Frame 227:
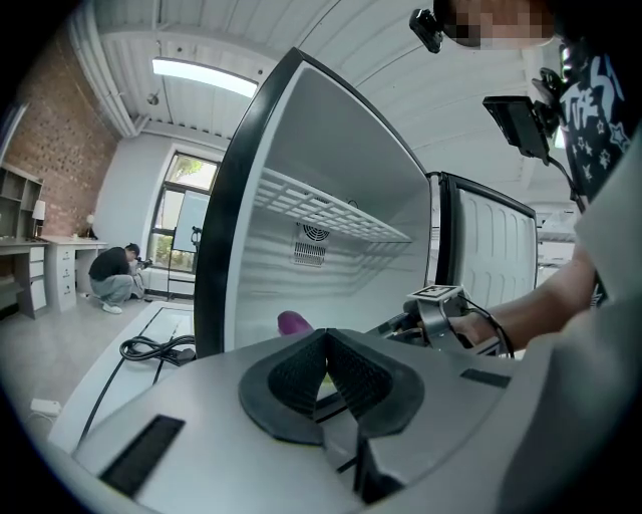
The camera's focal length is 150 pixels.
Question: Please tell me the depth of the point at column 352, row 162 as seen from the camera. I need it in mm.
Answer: 293

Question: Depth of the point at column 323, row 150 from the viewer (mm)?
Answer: 262

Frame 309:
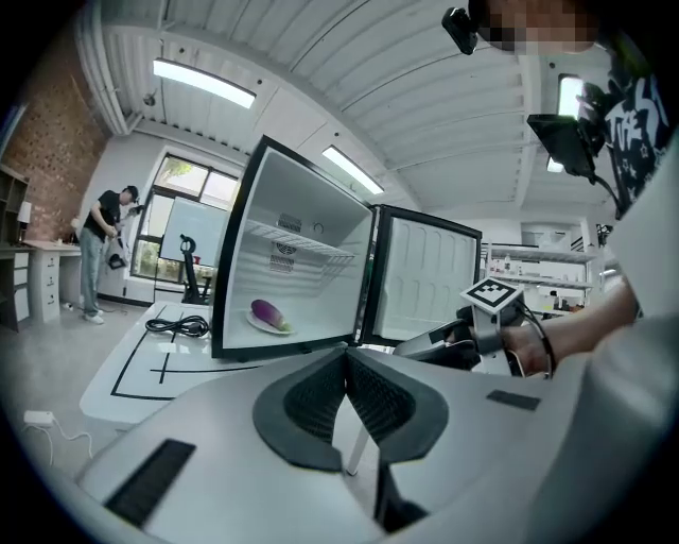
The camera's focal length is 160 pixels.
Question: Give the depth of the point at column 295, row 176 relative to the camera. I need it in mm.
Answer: 364

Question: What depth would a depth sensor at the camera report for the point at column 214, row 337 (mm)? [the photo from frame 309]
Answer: 241

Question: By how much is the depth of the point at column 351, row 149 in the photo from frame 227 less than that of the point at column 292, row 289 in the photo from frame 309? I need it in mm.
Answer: 321

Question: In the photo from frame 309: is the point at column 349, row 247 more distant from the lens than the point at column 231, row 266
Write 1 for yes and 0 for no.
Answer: 1

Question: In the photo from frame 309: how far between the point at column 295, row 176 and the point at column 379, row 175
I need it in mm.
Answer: 2774

